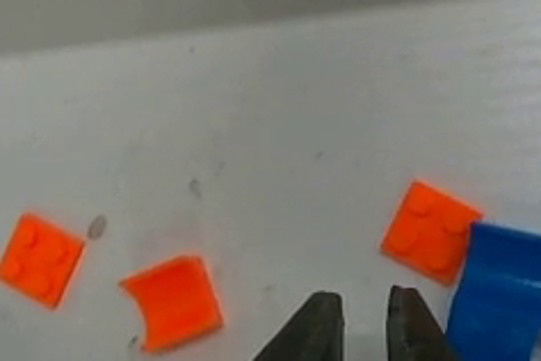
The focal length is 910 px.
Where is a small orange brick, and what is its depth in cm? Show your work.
Pixel: (425, 238)
Edges: (414, 268), (450, 197)
Size in pixels = √((450 − 414)² + (268 − 197)²) = 80 px
Real size ≈ 1.6 cm
Distance from the camera = focal length × real size / size in pixels = 910 × 1.6 / 80 = 18.2 cm
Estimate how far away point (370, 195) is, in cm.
18.6
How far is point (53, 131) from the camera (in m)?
0.20
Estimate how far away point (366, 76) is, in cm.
18.8
